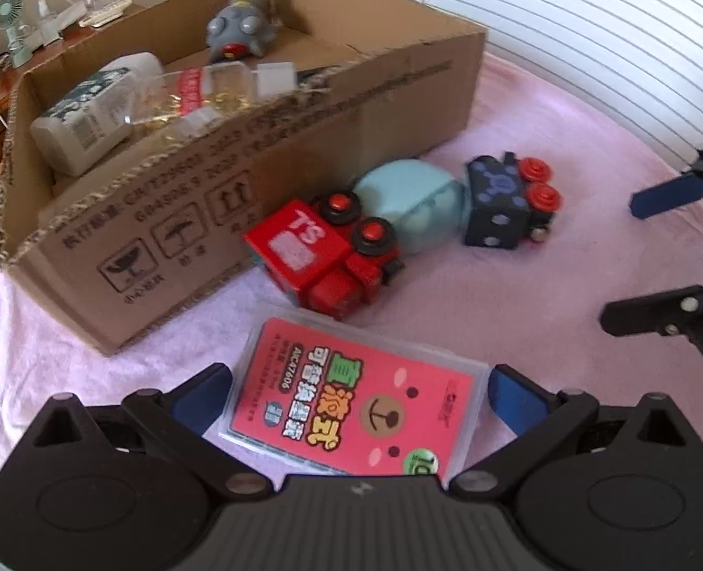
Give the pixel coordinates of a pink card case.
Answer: (361, 408)
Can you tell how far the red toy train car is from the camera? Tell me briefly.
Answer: The depth of the red toy train car is 152 mm.
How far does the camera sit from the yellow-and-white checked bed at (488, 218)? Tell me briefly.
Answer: The camera can't see the yellow-and-white checked bed from here.
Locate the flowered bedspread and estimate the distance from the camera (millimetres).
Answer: I can't see the flowered bedspread here.
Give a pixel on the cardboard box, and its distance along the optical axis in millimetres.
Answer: (240, 174), 140 mm
